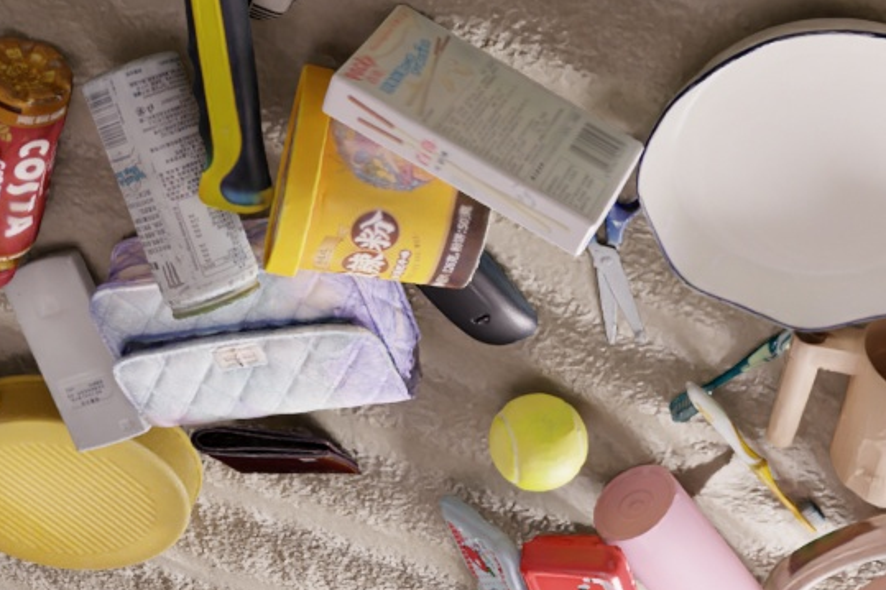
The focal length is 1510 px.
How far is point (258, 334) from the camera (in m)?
0.926
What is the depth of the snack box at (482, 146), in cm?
80.0
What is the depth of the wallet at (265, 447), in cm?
104.4
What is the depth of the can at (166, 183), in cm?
86.5
